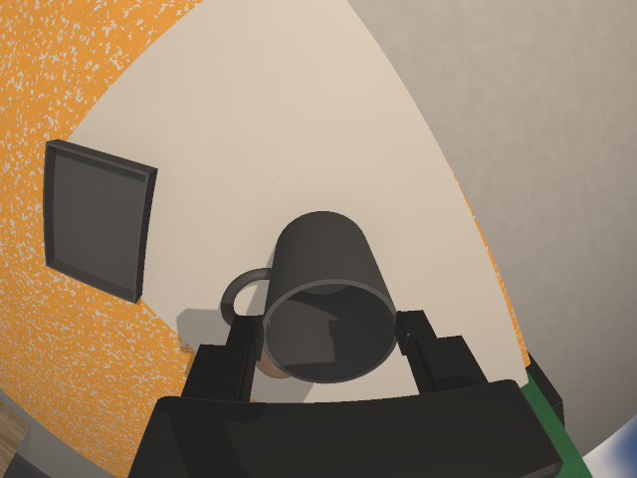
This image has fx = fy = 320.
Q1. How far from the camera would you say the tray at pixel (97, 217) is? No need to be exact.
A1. I'd estimate 0.26 m.

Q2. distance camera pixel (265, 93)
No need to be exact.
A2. Its depth is about 0.23 m.

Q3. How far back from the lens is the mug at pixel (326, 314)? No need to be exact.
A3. Somewhere near 0.28 m.

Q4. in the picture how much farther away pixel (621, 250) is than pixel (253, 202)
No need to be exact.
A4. Pixel (621, 250) is 0.78 m farther back.

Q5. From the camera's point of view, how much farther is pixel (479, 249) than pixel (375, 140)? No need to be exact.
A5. 0.05 m, approximately.

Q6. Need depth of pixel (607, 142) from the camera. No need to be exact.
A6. 0.85 m from the camera.

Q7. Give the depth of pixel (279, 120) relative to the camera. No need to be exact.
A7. Pixel (279, 120) sits about 0.24 m away.

